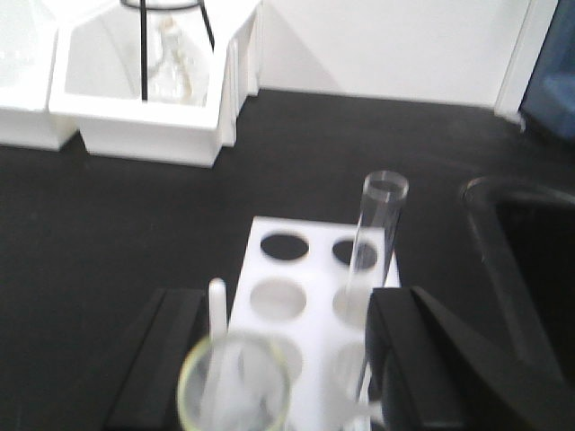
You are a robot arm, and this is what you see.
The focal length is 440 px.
How much farther the spot at pixel column 66, row 25 is than the spot at pixel column 441, row 360 from the camera: 327 mm.
The camera depth at the spot at pixel column 226, row 56 is 399 mm.
From the lens, the spot at pixel column 510, row 133 is about 525 mm away.
The segment joining the spot at pixel column 66, row 25 and the spot at pixel column 441, row 360 has a length of 444 mm.
The z-distance from the camera to the spot at pixel column 415, row 145 is 494 mm.
The camera depth at the spot at pixel column 280, row 75 is 601 mm.
